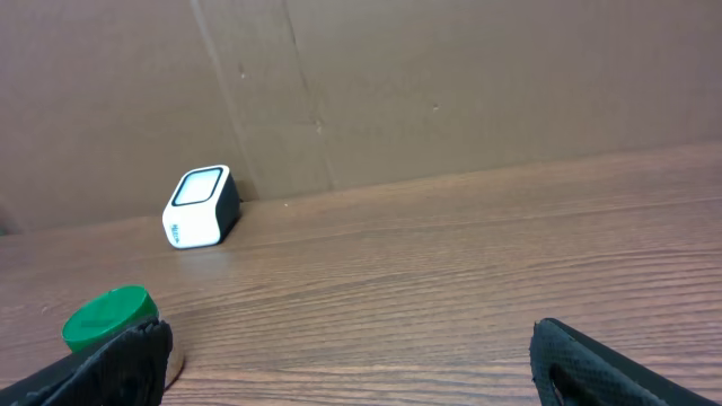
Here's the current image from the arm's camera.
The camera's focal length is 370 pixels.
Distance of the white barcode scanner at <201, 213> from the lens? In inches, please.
21 inches
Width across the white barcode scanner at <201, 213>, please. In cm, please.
12 centimetres
